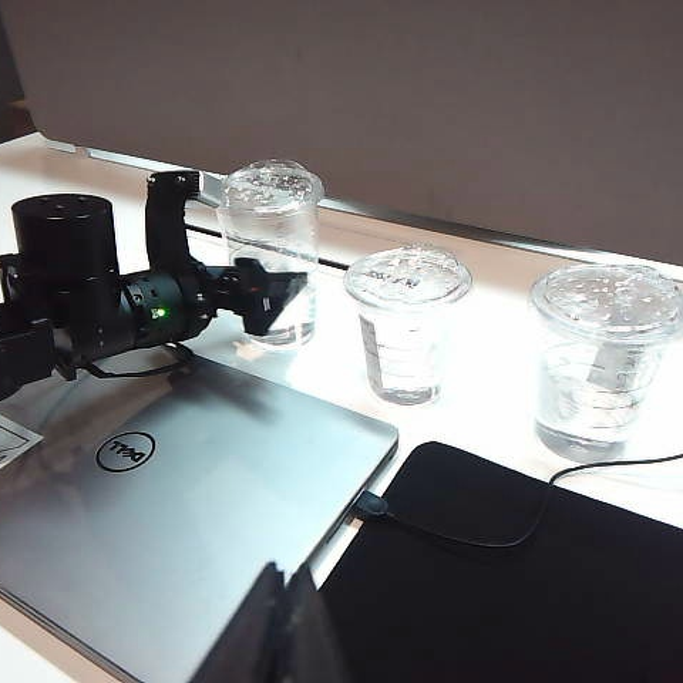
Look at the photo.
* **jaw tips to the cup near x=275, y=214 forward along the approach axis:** 15.7 in
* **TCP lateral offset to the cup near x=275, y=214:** left: 2.2 in
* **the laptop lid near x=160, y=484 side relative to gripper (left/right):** left
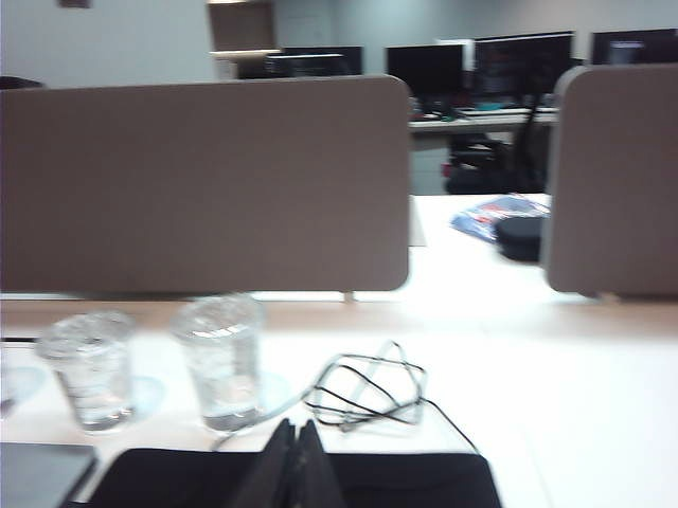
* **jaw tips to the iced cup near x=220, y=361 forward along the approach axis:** 11.1 in
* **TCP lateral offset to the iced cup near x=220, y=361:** left: 4.7 in
